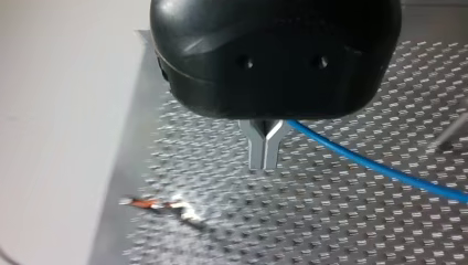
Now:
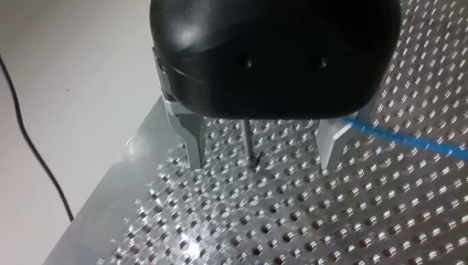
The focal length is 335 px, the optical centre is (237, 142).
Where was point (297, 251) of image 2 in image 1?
out of view
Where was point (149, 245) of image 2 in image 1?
out of view
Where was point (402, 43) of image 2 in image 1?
hidden
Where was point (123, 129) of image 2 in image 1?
[84, 220]
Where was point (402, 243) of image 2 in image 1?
out of view
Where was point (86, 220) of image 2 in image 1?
out of view
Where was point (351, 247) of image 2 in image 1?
out of view
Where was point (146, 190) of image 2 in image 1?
out of view
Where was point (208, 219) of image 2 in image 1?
out of view
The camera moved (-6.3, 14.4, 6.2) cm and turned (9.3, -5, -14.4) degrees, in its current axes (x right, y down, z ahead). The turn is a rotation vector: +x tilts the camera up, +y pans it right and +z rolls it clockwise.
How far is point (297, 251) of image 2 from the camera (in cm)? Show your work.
In image 1: out of view, so can't triangulate
Estimated depth ≈ 28.5 cm
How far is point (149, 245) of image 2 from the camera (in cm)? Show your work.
In image 1: out of view, so can't triangulate
Estimated depth ≈ 30.6 cm
